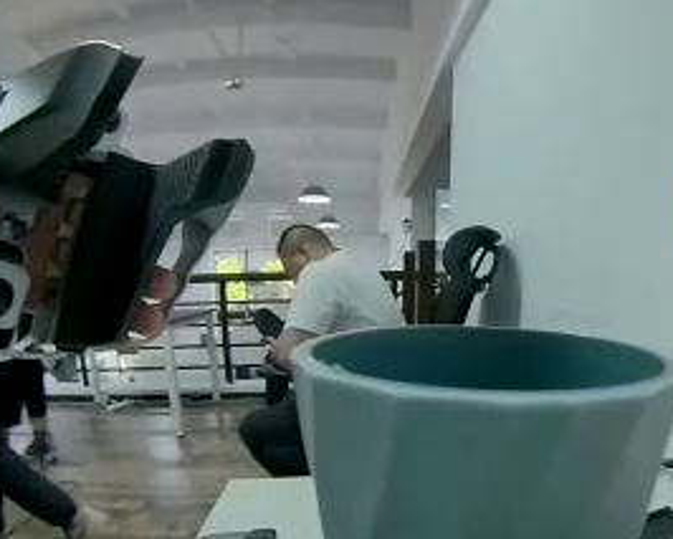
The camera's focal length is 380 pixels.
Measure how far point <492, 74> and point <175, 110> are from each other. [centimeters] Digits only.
467.9
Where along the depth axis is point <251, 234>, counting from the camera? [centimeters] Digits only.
534.8
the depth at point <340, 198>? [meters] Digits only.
5.159
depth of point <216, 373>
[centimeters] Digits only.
452.9
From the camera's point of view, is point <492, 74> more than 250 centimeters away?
no
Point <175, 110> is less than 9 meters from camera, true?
yes
